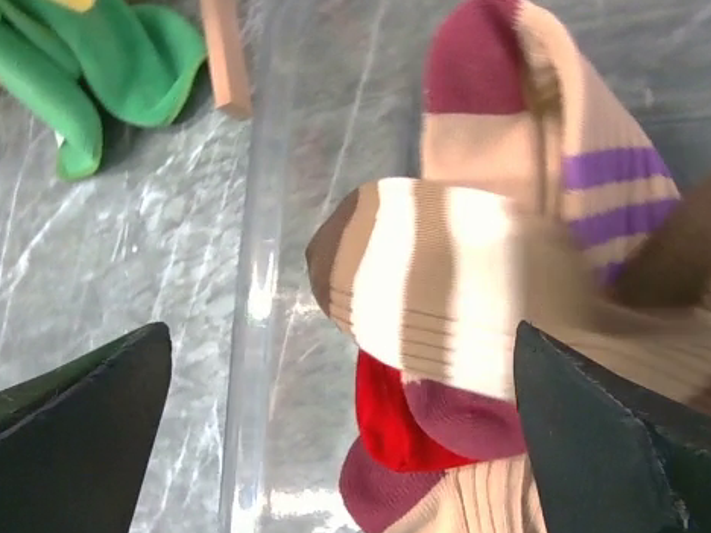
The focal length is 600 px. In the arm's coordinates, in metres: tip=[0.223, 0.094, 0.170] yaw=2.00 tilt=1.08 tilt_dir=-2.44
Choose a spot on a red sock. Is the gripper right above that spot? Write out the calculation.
Red sock: at (394, 438)
Going straight down, the gripper lands at: (438, 341)
Gap right in the image ≈ -0.038 m
Gap up in the image ≈ -0.043 m
Image right, in the arm's axes = (cos(yaw), sin(yaw)) = (cos(2.00), sin(2.00)) = (-0.416, 0.909)
Image up, in the arm's axes = (-sin(yaw), cos(yaw)) = (-0.909, -0.416)
Move = gap right * image right + gap up * image up = -0.038 * (-0.416, 0.909) + (-0.043) * (-0.909, -0.416) = (0.055, -0.017) m
Goal = tip + move = (0.223, 0.094) + (0.055, -0.017) = (0.278, 0.077) m
Length of the move = sqrt(0.055^2 + (-0.017)^2) = 0.058 m
Lined up (within 0.02 m)? 0.058 >= 0.02, so no
